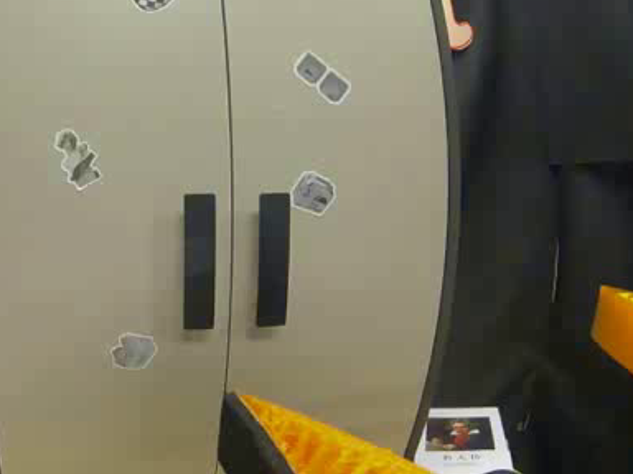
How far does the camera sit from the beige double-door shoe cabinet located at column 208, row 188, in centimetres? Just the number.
50
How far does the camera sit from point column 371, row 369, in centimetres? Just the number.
60
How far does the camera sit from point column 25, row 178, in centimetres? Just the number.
43
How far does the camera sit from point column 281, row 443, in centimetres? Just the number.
14
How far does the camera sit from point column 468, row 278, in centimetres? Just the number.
114
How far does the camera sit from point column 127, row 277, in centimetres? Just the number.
48
